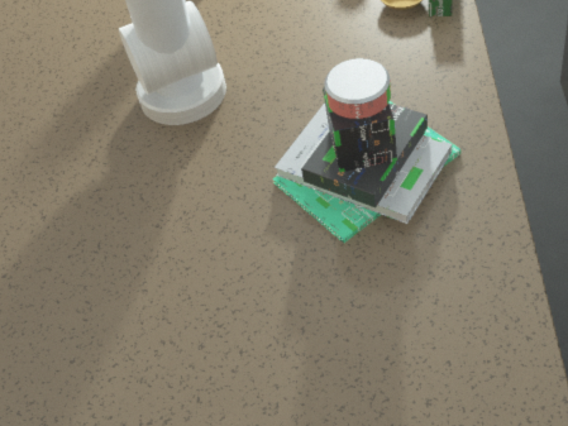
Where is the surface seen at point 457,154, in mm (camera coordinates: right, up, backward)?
(248, 83, -1200)

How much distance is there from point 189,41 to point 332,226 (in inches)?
14.07

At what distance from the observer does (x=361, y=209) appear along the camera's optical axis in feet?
3.79

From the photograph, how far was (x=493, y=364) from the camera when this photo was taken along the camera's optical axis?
99.3 cm

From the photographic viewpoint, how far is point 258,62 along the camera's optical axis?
1397 mm

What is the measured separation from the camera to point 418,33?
4.541ft

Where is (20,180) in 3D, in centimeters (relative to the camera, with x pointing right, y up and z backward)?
(-40.1, 5.1, -130.4)

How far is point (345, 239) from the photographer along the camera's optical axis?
1134 millimetres

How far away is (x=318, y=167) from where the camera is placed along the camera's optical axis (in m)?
1.15

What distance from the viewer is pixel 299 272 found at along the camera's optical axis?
1.12m

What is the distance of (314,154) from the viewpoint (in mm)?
1169

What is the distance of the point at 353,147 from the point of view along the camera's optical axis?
1.11 m

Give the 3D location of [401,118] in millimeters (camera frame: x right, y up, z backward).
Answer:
(167, 134, -1189)
